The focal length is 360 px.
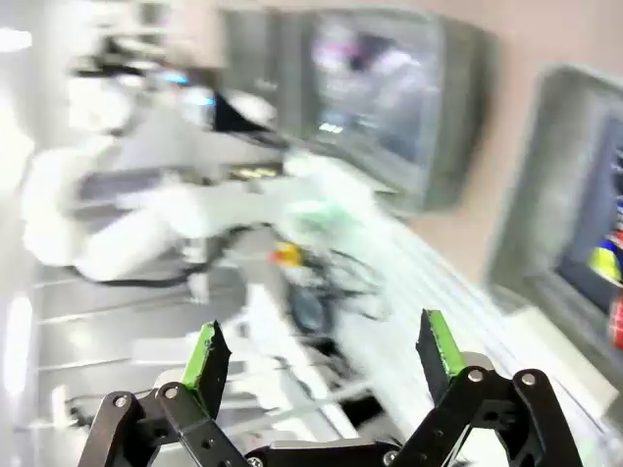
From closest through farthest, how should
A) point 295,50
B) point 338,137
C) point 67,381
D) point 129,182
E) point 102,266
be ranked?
point 295,50 → point 338,137 → point 102,266 → point 67,381 → point 129,182

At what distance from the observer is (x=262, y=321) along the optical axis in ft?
3.84

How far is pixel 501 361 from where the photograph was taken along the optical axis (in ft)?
1.71

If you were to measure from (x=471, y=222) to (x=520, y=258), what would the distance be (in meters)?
0.09

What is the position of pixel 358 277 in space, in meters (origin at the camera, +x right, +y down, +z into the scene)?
(0.115, 0.106, 0.862)

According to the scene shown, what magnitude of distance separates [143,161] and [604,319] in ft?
19.33

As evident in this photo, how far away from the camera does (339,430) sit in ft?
2.69

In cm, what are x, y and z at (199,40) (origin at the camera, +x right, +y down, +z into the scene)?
(-63.2, -109.5, 175.6)

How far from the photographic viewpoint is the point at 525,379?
0.291 ft

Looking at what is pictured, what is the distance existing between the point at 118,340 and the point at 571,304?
170.66 inches

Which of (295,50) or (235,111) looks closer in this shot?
(295,50)

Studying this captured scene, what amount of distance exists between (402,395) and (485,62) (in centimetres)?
72.3

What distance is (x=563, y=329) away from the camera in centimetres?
26.8

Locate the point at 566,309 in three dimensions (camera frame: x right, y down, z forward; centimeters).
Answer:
(25.0, 7.3, 28.2)

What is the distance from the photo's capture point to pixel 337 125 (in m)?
0.58

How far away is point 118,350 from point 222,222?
3628 mm

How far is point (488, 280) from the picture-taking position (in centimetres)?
30.3

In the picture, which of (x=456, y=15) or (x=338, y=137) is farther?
(x=338, y=137)

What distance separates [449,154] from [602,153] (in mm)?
163

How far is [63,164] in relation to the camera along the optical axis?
2.258 feet

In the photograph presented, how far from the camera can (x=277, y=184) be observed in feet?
2.96

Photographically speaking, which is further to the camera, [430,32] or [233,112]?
[233,112]

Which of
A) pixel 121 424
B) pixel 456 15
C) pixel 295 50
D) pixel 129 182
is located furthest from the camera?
pixel 129 182
